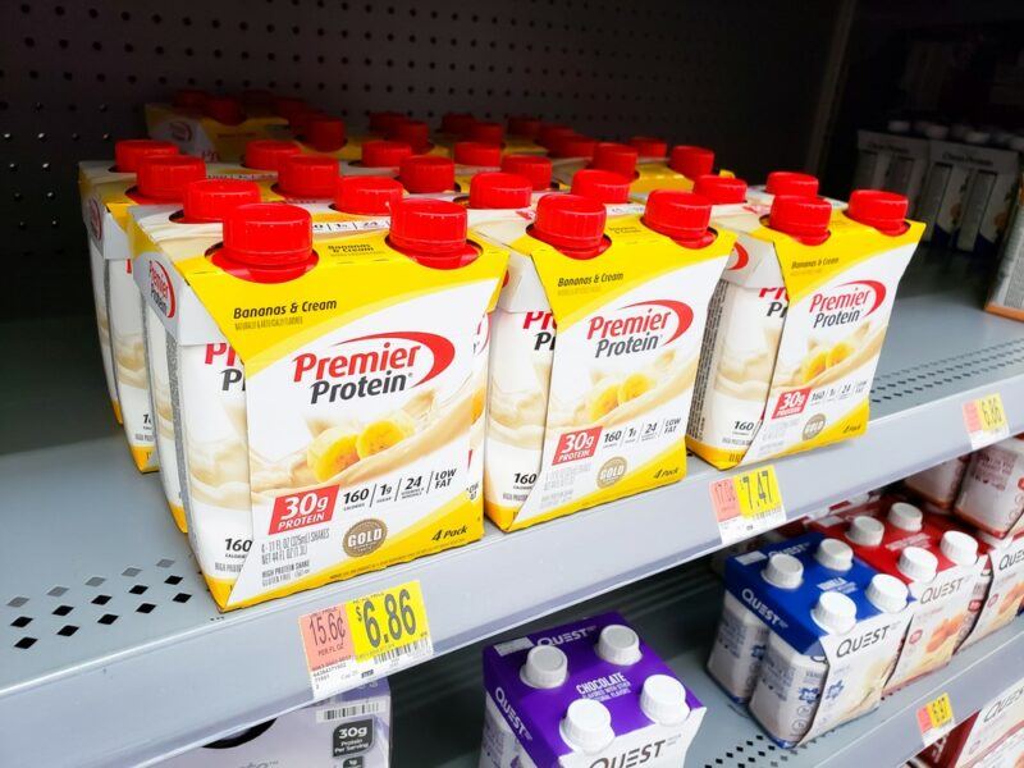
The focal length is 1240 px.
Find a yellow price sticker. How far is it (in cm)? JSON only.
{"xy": [389, 624], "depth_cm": 48.6}
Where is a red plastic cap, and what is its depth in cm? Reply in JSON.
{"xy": [268, 234], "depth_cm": 43.3}
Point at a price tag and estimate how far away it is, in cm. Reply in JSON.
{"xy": [365, 638], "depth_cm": 48.1}
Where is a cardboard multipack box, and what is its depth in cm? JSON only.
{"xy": [324, 392], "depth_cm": 45.3}
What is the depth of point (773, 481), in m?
0.621
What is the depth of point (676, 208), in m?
0.525
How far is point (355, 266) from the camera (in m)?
0.446
